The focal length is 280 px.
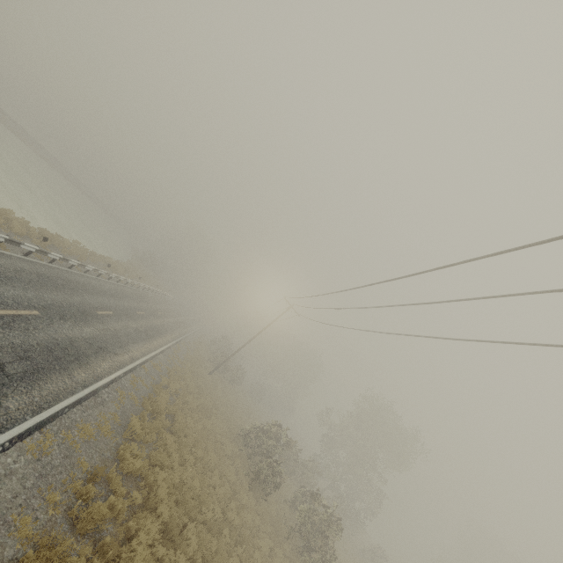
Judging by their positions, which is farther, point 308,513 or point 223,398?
point 223,398

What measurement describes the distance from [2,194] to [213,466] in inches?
897

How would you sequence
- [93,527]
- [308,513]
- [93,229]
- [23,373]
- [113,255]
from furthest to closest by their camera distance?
[93,229] > [113,255] > [308,513] > [23,373] > [93,527]

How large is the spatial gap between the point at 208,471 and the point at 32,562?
1056 centimetres

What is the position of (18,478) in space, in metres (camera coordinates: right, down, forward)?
(-5.76, 4.32, 6.16)

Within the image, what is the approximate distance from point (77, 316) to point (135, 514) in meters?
9.21

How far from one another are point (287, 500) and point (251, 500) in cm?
727

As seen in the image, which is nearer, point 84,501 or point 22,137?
point 84,501

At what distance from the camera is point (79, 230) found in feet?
104

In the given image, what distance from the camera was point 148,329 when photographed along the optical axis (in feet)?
73.9

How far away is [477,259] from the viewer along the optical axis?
21.3 ft

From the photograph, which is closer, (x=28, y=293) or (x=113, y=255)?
(x=28, y=293)

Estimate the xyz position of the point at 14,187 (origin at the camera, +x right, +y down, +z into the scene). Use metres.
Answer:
(-21.89, -7.68, 23.08)

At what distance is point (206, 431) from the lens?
16.5m

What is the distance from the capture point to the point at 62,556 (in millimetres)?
5254

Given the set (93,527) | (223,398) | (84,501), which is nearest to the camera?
(93,527)

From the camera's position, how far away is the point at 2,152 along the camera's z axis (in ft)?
93.3

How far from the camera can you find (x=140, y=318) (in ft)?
75.1
